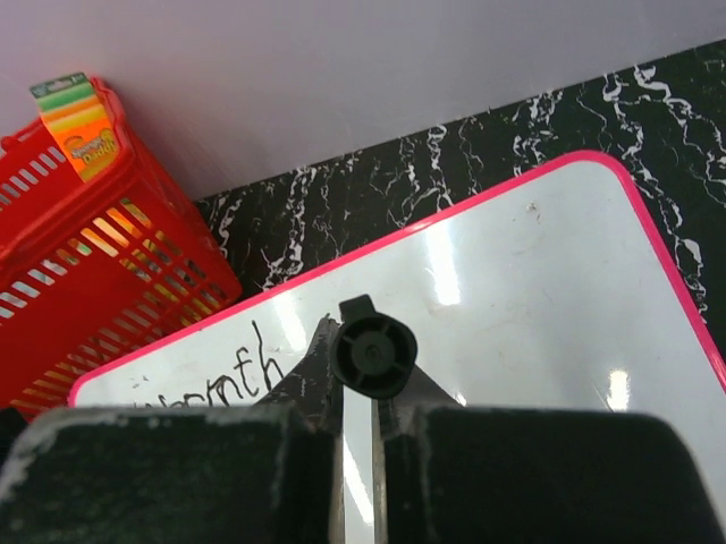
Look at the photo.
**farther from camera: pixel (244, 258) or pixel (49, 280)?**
Pixel (244, 258)

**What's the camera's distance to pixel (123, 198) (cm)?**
42.4 centimetres

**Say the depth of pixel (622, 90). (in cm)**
52.7 centimetres

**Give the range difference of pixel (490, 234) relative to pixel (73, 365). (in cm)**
-24.0 centimetres

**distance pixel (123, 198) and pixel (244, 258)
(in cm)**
22.6 centimetres

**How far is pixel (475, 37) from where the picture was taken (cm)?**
52.8 centimetres

